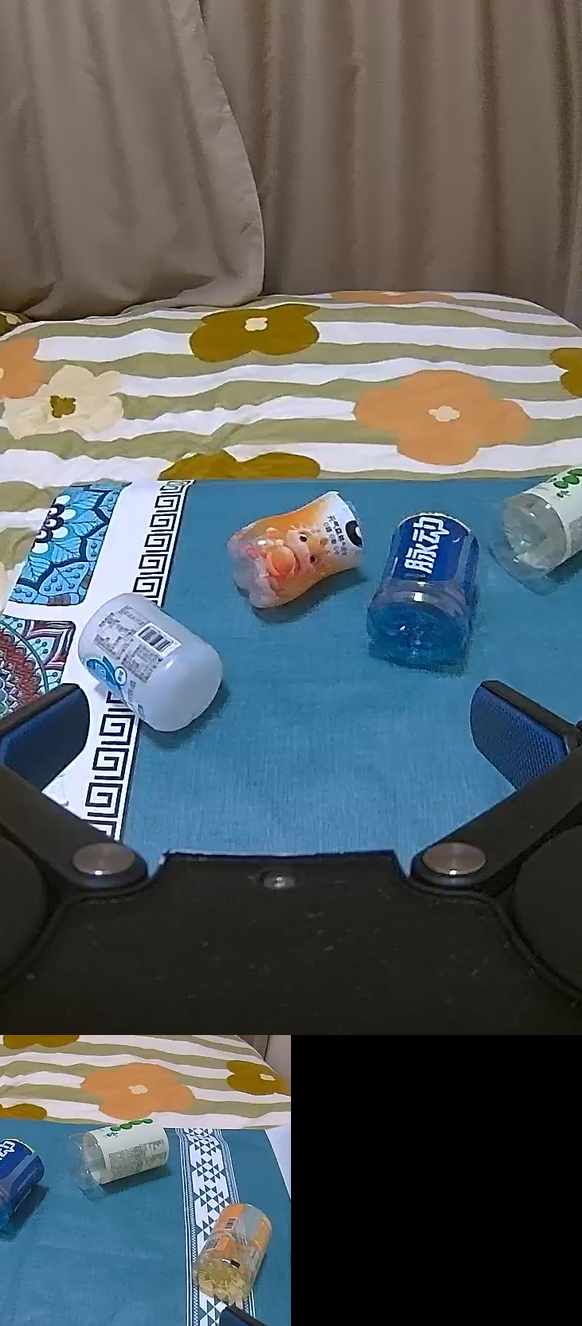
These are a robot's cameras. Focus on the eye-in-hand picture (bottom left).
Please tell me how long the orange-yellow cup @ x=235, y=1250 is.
about 3.8 inches

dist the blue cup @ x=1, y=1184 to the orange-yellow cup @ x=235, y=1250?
about 9.0 inches

